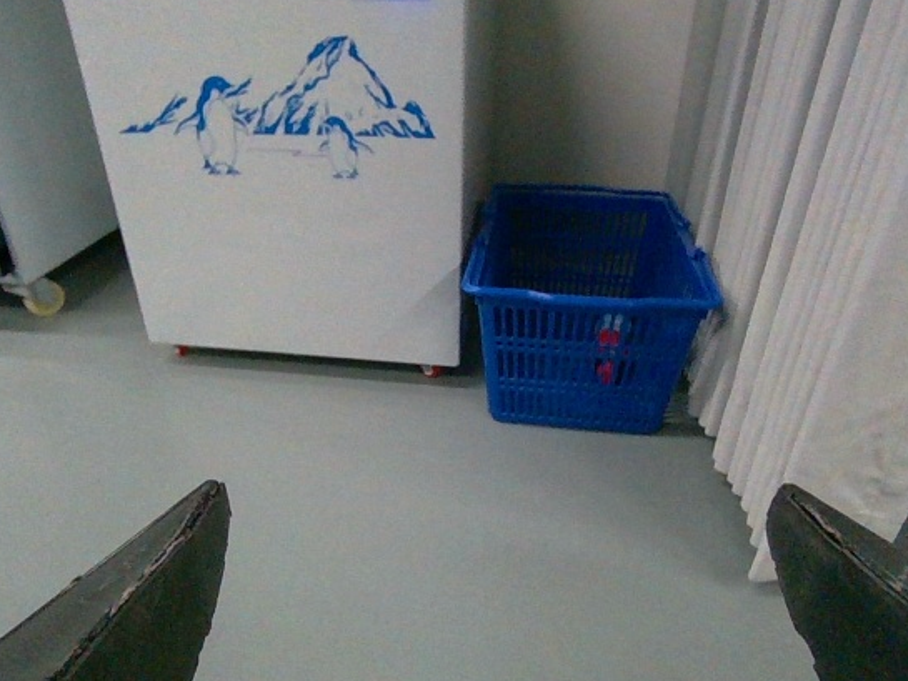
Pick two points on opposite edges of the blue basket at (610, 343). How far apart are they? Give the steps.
True size ≈ 29.3 cm
Opposite edges: (476, 299), (703, 317)
Size in the image = √((703 − 476)² + (317 − 299)²) = 228 px
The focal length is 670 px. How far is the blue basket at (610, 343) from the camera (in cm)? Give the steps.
Depth = focal length × true size / size in the image = 670 × 29.3 / 228 = 86.1 cm
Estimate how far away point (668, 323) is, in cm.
86.8
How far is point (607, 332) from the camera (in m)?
0.89
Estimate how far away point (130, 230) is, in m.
0.97
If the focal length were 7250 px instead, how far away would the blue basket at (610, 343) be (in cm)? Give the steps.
Depth = focal length × true size / size in the image = 7250 × 29.3 / 228 = 931.7 cm
